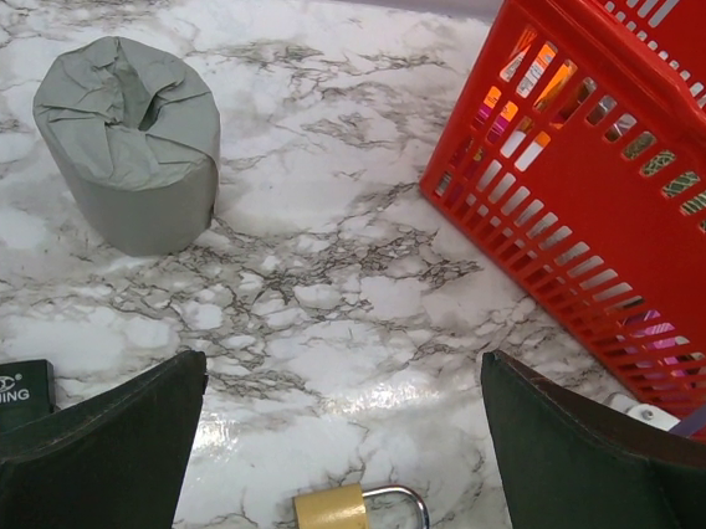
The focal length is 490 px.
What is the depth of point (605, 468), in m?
0.075
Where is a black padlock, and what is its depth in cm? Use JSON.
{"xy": [5, 397], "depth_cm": 30.2}
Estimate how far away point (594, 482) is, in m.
0.078
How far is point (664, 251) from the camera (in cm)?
32.2
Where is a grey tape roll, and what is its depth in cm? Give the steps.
Position in the image: (129, 142)
Edge pixels: (66, 181), (214, 102)
Apparent size = √((214 - 66)² + (181 - 102)²) = 168 px
Physical size ≈ 10.5 cm
Distance = focal length × physical size / apparent size = 490 × 10.5 / 168 = 30.6 cm
